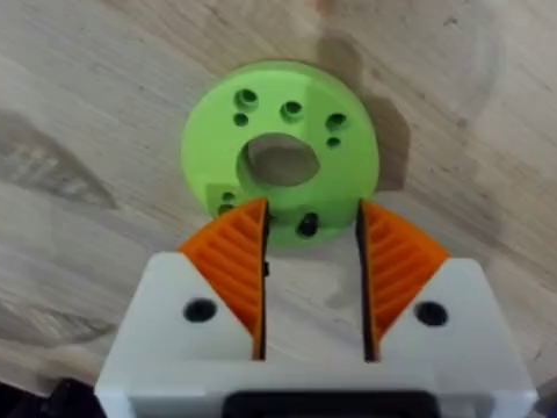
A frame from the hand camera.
In this photo, of the surface at column 129, row 329 and the surface at column 511, row 184, the one closer to the camera is the surface at column 129, row 329.
Relative to the camera, the disc at pixel column 282, row 116 sits at a depth of 18.0 cm.
The estimated distance from the disc at pixel column 282, row 116 to the surface at column 132, row 151 is 8.2 cm.
The photo places the surface at column 135, row 201 at a depth of 23.2 cm.
Looking at the surface at column 149, row 65 and the surface at column 142, row 317, what sits nearer the lens is the surface at column 142, row 317.
The surface at column 327, row 85 appears at a camera distance of 18.3 cm.
